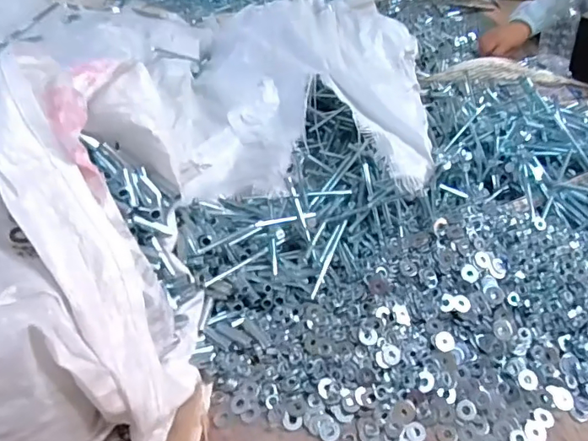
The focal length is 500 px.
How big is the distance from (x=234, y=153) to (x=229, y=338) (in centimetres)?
27.7

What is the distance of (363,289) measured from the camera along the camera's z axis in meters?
0.543

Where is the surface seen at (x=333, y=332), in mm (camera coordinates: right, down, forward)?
(43, 118, 526)

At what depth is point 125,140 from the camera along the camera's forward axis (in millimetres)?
565

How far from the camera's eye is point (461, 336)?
1.638 feet

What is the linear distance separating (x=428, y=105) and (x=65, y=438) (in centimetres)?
69.8

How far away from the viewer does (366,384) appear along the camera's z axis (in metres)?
0.485

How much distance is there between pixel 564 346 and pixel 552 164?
0.933 feet

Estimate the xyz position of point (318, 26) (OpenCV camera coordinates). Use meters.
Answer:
(0.042, -0.322, 0.814)

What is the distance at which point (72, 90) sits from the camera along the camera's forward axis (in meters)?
0.470

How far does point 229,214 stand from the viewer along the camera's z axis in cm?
62.8

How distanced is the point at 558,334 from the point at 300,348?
0.266 meters

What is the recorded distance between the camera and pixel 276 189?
0.615 meters

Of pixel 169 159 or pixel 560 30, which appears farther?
pixel 560 30

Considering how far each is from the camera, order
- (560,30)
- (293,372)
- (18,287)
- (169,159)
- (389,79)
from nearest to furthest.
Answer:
(18,287) → (293,372) → (169,159) → (389,79) → (560,30)

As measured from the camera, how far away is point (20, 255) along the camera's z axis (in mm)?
425

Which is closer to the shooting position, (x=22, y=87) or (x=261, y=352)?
(x=22, y=87)

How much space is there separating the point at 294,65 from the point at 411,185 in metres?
0.302

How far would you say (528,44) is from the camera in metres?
1.089

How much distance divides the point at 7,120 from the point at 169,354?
243 mm

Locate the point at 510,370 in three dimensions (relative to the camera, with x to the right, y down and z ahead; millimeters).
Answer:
(215, 149, 470)

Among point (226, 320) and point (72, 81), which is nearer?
point (72, 81)

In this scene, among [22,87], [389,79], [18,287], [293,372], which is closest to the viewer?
[18,287]
